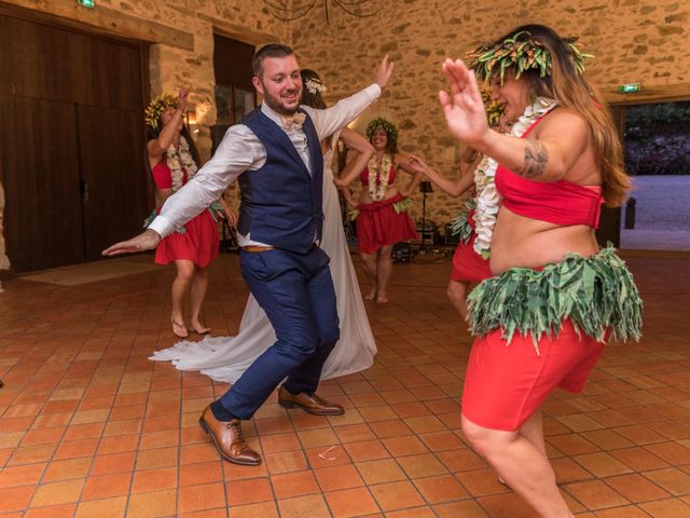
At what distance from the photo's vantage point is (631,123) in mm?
22297

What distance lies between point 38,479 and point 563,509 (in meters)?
2.03

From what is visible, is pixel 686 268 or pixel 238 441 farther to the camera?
pixel 686 268

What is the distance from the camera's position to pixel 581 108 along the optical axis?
66.6 inches

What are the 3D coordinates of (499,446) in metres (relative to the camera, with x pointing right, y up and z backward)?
(0.42, -0.51, -1.68)

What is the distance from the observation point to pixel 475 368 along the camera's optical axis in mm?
1783

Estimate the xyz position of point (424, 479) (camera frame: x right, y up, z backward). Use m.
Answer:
(0.32, -0.89, -2.46)

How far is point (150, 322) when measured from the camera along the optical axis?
17.0 ft

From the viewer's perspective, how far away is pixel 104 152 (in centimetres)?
876

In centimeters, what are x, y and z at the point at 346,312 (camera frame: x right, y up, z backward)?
(1, -33, -374)

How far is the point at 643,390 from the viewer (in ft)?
11.5

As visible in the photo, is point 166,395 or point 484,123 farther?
point 166,395

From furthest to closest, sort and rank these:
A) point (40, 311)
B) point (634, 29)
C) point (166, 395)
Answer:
point (634, 29) > point (40, 311) > point (166, 395)

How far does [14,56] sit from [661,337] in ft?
25.3

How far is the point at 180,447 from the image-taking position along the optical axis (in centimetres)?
279

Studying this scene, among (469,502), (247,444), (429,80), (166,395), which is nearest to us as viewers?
(469,502)

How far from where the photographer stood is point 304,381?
315cm

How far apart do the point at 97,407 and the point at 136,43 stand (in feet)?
23.6

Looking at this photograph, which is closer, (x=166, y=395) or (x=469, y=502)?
(x=469, y=502)

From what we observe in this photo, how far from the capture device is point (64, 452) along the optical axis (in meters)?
2.75

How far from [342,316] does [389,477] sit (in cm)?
137

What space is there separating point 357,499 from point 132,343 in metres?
2.75

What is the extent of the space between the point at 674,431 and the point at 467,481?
119cm
